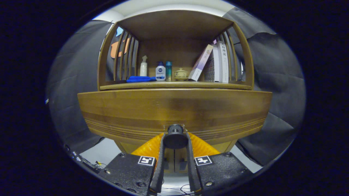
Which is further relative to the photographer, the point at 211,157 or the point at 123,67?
the point at 123,67

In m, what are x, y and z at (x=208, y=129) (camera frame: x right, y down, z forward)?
(0.061, 0.065, 0.150)

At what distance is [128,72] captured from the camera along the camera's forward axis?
1.410 ft

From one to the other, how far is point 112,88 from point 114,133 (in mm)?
157

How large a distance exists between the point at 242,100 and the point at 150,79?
0.405 m

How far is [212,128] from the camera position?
0.492 ft

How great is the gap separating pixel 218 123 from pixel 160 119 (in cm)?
10.8

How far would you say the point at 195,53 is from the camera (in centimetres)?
51.5

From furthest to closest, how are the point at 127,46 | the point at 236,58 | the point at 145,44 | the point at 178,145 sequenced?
the point at 145,44
the point at 127,46
the point at 236,58
the point at 178,145

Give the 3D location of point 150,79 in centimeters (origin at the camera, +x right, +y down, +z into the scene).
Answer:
(-13.4, -11.6, 41.9)

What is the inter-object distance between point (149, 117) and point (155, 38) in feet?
2.057

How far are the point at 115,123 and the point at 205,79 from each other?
1.810ft

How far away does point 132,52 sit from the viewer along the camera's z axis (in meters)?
0.411

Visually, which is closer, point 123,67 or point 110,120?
point 110,120

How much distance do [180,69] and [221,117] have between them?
42.9 centimetres

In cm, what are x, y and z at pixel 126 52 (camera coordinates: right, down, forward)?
(-27.9, -29.6, 35.3)

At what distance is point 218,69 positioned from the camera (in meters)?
0.382

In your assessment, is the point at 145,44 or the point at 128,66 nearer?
the point at 128,66

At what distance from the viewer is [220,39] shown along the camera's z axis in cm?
34.2

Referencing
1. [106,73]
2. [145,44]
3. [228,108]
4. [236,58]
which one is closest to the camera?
[228,108]

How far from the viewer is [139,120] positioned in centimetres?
14.2

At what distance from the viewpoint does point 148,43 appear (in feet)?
1.578

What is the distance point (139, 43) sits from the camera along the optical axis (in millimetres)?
461
